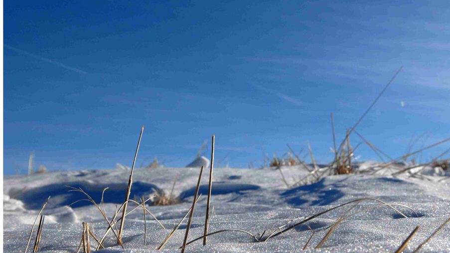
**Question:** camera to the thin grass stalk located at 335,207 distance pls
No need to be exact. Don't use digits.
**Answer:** Eighty-seven centimetres

